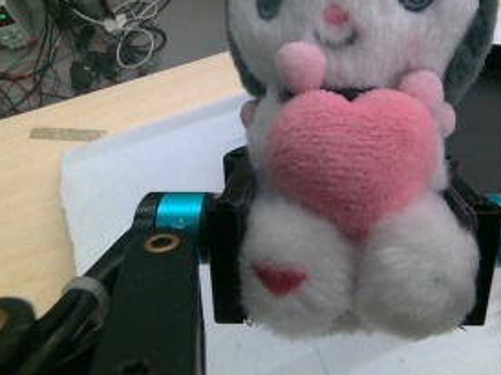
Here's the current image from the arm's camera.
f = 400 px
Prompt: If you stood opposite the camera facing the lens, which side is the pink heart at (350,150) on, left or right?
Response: left

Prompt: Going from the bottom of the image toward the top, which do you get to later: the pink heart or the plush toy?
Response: the plush toy

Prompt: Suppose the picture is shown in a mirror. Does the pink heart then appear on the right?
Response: no

